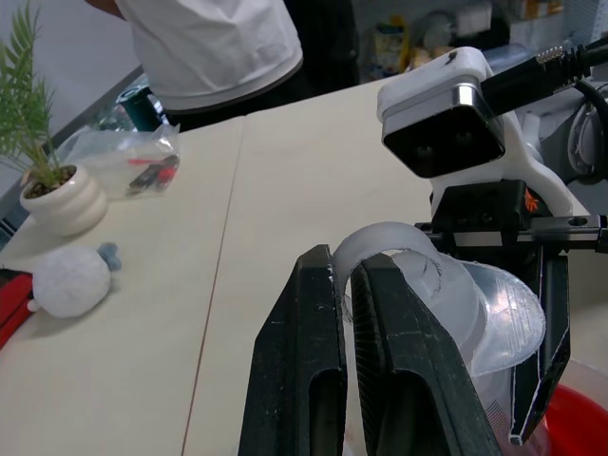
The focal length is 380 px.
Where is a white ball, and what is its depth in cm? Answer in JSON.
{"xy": [72, 277], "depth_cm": 39.3}
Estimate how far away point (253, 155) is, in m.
0.590
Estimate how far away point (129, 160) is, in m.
0.619
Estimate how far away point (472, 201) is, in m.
0.162
